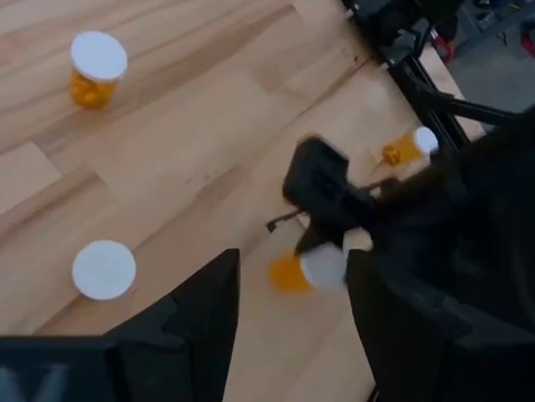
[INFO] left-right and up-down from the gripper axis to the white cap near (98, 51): left 15.5 centimeters, then up 7.3 centimeters
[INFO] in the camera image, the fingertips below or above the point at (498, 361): above
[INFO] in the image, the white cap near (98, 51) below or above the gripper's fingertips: above
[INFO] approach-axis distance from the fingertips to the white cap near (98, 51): 23.9 centimeters
